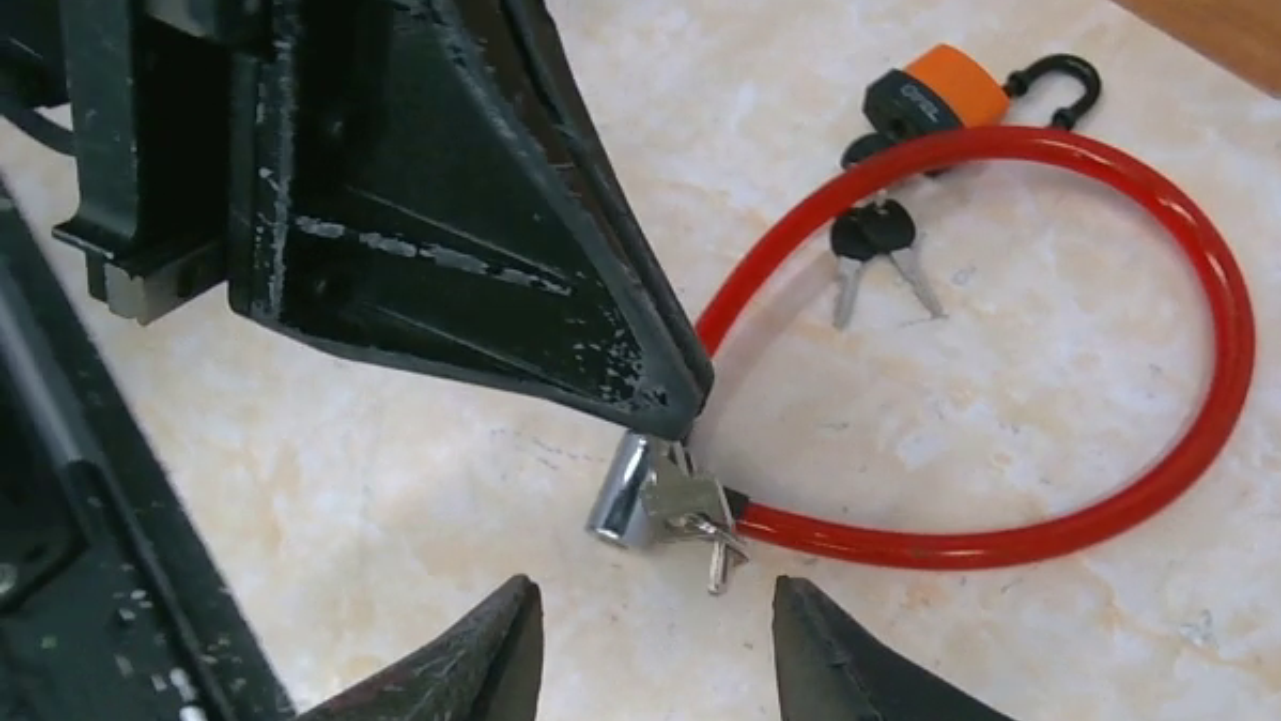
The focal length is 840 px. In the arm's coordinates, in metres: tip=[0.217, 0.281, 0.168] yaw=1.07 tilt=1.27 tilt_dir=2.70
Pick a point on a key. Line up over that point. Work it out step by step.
Key: pixel (890, 227)
Where the gripper would land: (747, 708)
Error right in the picture ~ 0.064 m
Error up in the picture ~ 0.185 m
Picture right, in the arm's axes = (cos(yaw), sin(yaw)) = (cos(1.07), sin(1.07)) = (0.480, 0.877)
Picture up, in the arm's axes = (-sin(yaw), cos(yaw)) = (-0.877, 0.480)
Move = error right * picture right + error up * picture up = 0.064 * (0.480, 0.877) + 0.185 * (-0.877, 0.480) = (-0.132, 0.145) m
Goal = tip + move = (0.217, 0.281) + (-0.132, 0.145) = (0.085, 0.426) m
Length of the move = sqrt((-0.132)**2 + 0.145**2) = 0.196 m
Lined up before moving (within 0.02 m)? 0.196 >= 0.02, so no
